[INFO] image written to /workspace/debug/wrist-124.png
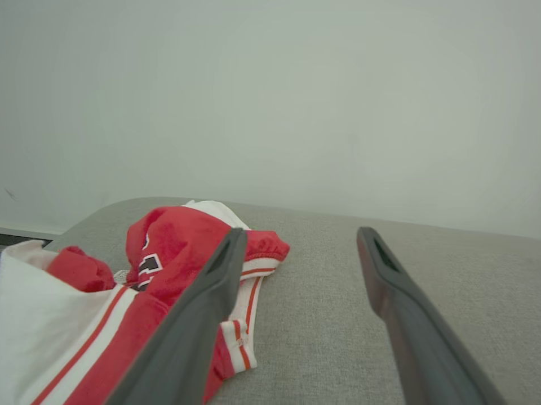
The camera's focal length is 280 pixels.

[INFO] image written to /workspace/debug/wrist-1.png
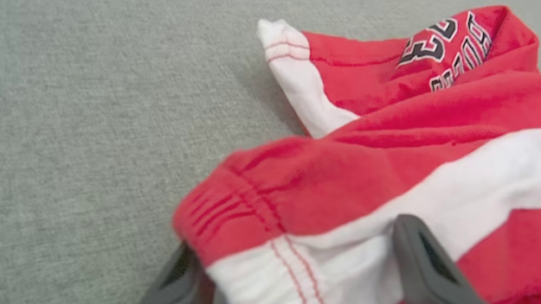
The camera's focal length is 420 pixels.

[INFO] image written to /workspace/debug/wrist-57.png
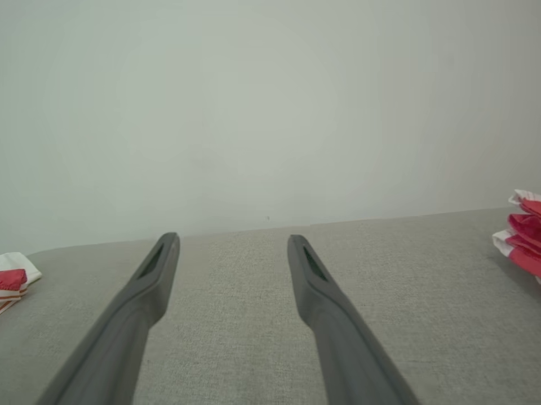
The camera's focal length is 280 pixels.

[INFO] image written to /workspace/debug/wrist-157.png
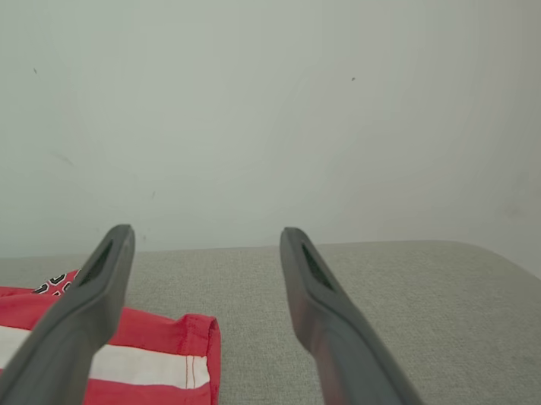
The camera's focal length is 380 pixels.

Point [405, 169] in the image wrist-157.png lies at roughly 752 mm from the camera.
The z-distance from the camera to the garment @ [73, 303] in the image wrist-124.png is 156 mm.
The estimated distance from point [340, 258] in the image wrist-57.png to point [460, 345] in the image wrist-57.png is 142 mm.
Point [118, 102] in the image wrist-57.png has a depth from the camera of 657 mm.
